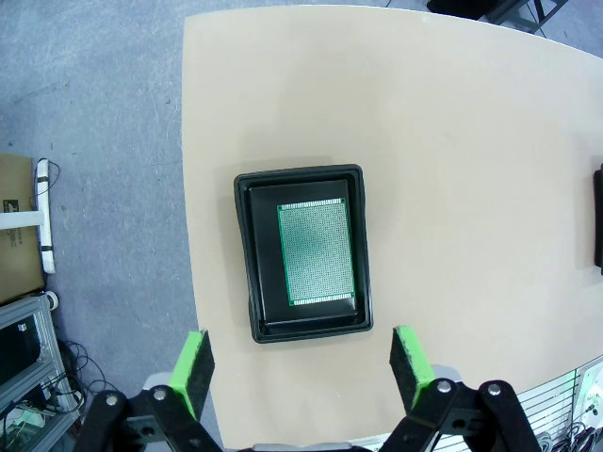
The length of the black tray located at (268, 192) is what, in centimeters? 19.0 centimeters
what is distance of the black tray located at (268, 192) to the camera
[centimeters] 38.3 centimeters
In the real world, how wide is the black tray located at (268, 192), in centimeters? 13.4 centimeters
